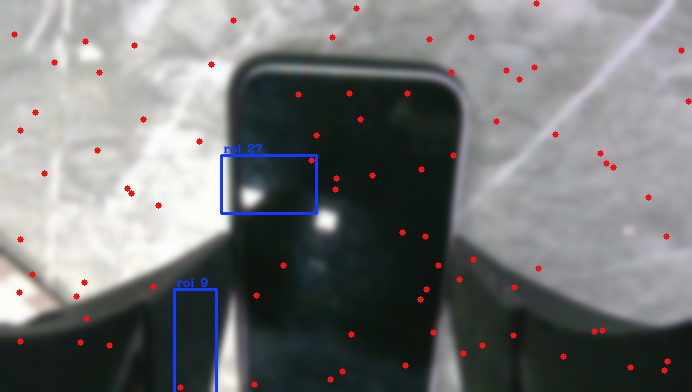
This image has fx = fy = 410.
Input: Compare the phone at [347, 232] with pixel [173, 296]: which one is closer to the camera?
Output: pixel [173, 296]
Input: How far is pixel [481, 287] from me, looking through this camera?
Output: 0.102 m
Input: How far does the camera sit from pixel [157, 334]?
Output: 0.089 m
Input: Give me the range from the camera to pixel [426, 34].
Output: 0.132 m
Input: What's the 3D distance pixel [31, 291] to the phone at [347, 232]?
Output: 0.136 m
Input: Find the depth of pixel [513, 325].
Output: 0.082 m
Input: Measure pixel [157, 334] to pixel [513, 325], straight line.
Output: 0.075 m
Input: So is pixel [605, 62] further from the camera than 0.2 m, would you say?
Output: no
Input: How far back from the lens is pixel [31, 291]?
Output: 0.170 m
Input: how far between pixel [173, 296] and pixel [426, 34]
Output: 0.106 m
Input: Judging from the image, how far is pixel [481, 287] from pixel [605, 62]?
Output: 0.087 m
